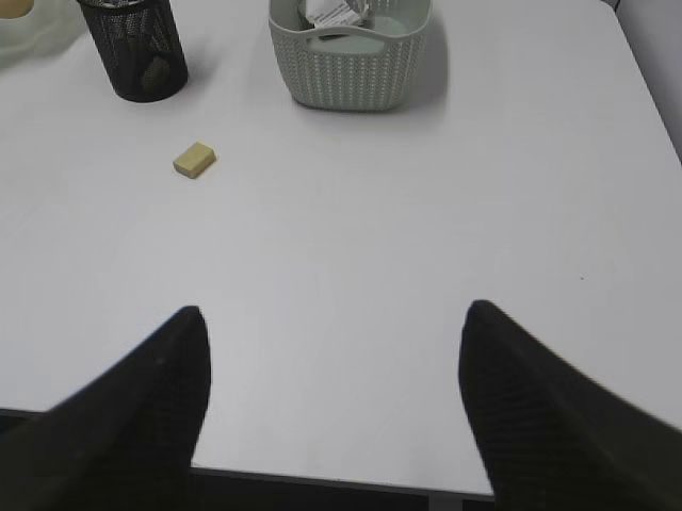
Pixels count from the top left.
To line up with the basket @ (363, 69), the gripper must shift right.
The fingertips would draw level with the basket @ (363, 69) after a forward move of thirty-nine centimetres.
